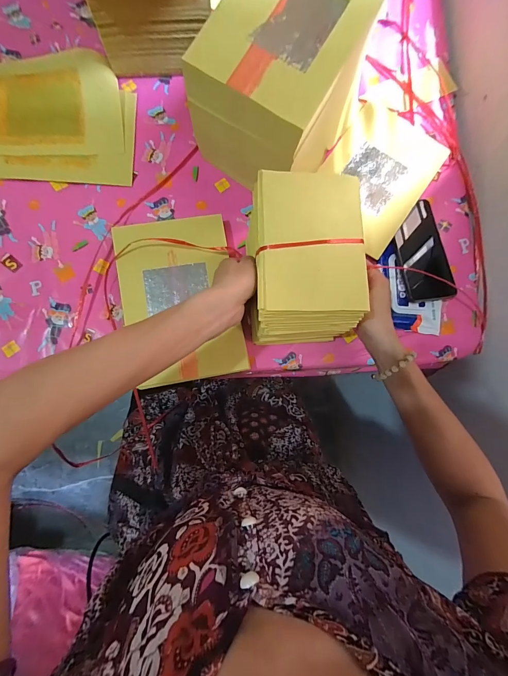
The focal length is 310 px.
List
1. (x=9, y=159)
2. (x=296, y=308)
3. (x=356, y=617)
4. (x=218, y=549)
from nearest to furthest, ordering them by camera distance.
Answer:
(x=356, y=617) → (x=218, y=549) → (x=296, y=308) → (x=9, y=159)

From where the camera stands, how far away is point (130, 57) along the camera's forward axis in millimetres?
462

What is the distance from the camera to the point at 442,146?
50.5 centimetres

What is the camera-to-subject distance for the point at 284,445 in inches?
18.83

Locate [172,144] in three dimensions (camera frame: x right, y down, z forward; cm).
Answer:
(-13.0, -30.9, 48.8)

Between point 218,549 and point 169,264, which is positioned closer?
point 218,549

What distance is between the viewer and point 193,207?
1.580 ft

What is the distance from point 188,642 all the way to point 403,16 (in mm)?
867

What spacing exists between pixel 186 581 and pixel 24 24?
788 mm

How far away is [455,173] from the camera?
20.04 inches

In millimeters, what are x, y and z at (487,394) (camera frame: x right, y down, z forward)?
(378, 92, 496)

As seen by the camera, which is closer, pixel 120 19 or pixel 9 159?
pixel 120 19

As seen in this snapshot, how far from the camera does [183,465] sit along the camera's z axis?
18.01 inches

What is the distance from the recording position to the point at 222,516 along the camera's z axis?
255 mm

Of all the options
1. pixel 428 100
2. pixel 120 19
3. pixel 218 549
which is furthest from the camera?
pixel 428 100

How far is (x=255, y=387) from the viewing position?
23.39 inches

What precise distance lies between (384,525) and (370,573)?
3.078 ft

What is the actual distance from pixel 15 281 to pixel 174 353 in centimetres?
32.9

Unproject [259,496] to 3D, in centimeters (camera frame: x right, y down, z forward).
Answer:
(0.6, 15.6, 29.9)

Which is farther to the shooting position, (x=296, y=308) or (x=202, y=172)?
(x=202, y=172)

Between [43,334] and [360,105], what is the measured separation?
62.1cm

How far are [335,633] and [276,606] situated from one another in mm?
37

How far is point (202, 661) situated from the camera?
15.9 centimetres
